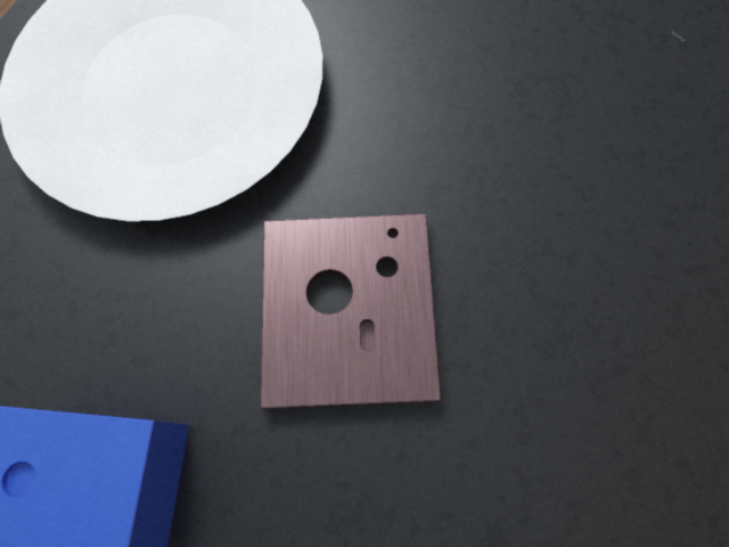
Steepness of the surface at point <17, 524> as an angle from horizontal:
0°
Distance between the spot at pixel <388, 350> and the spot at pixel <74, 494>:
16.0cm
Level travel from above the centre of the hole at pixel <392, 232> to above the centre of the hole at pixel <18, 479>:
21.3cm
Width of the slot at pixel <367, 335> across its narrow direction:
0.8cm
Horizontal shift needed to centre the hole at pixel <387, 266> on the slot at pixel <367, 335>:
4.1cm
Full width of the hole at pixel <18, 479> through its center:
1.5cm
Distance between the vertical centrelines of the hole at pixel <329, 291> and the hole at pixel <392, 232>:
5.0cm
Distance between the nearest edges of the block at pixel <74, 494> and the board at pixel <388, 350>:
4.1cm
